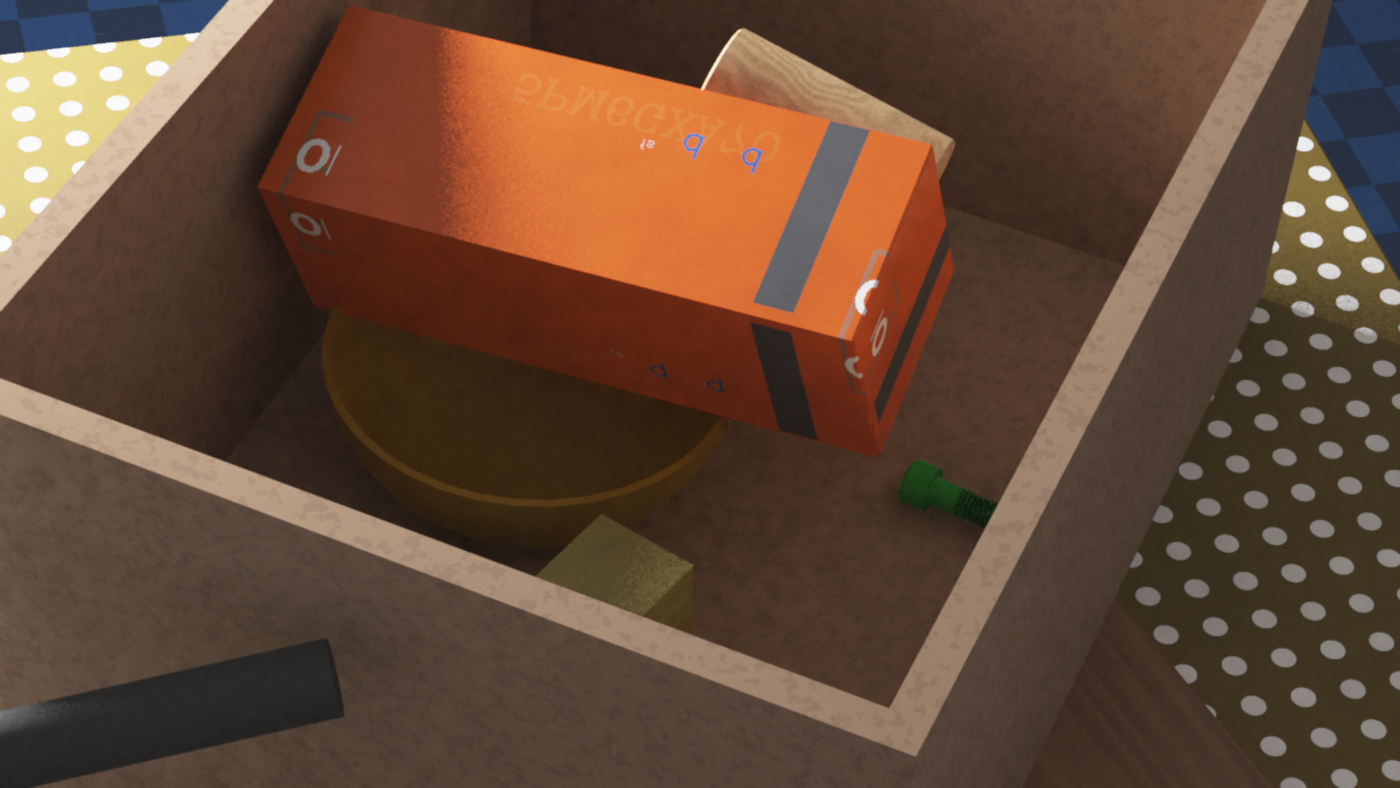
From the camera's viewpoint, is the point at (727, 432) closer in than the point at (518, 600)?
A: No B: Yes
A
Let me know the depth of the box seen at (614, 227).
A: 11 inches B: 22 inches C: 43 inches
C
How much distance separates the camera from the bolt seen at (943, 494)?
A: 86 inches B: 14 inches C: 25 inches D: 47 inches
D
